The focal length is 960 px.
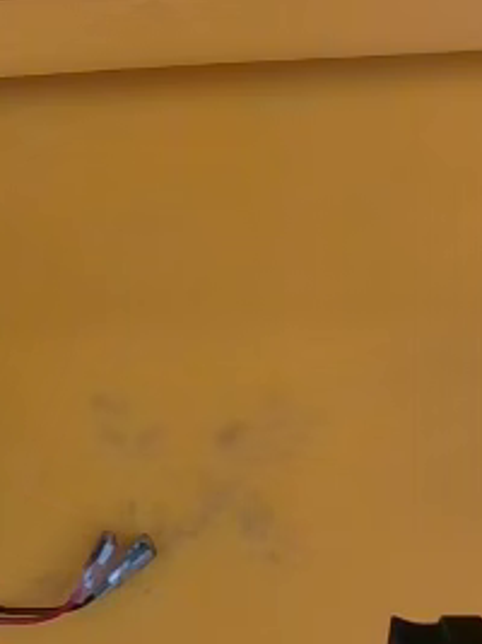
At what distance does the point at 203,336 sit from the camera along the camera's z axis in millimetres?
270

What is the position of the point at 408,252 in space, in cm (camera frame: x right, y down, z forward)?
(4.5, -2.0, 26.3)

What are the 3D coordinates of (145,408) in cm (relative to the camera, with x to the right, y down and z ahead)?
(-2.8, 2.4, 27.8)

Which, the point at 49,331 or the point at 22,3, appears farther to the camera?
the point at 49,331

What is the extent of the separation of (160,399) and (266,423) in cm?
3.1

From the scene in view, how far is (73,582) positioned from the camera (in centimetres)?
29.8

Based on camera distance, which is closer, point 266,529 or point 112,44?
point 112,44

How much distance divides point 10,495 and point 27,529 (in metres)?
0.01

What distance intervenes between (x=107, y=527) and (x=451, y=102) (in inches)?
6.20

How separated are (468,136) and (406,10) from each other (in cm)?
8.3

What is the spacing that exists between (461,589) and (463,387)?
6.7cm

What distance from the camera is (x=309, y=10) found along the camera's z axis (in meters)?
0.17

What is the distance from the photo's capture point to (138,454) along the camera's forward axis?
0.928ft

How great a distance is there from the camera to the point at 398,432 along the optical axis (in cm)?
28.4

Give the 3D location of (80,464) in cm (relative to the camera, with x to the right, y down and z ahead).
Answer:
(-4.7, 4.1, 28.3)

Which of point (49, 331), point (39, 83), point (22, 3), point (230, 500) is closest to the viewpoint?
point (22, 3)

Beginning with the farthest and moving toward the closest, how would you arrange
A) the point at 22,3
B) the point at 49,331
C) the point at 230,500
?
the point at 230,500 > the point at 49,331 > the point at 22,3

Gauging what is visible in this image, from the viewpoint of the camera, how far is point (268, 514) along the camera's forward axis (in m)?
0.29

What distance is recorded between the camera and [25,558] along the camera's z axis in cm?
29.5

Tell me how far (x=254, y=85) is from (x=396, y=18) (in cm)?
7.3

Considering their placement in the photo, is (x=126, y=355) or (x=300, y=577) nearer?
(x=126, y=355)

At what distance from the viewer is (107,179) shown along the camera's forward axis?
25.1 centimetres

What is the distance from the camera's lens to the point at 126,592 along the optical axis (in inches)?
11.82
